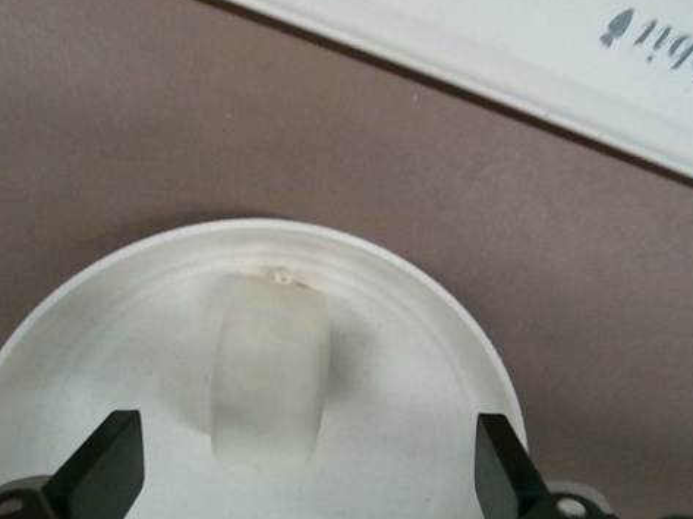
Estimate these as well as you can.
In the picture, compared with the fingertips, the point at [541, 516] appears lower.
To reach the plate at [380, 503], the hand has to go right.
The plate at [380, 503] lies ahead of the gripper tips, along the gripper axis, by 5.4 cm.
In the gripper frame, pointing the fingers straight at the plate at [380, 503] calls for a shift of 2.4 cm right and 5.0 cm down.
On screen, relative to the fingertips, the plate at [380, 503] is lower.
